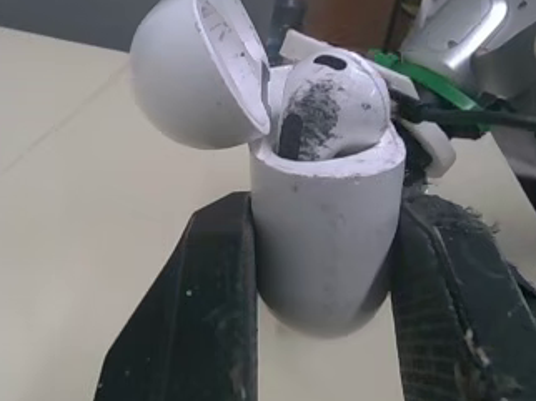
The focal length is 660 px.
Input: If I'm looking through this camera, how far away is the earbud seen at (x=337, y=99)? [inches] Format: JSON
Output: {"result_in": 3.2}
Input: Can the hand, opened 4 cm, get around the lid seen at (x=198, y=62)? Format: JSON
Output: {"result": true}
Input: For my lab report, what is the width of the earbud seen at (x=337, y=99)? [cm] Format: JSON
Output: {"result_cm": 1.3}
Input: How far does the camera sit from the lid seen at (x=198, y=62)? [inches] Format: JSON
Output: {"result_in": 3.2}
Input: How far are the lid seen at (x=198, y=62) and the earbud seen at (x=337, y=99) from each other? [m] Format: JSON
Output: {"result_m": 0.018}
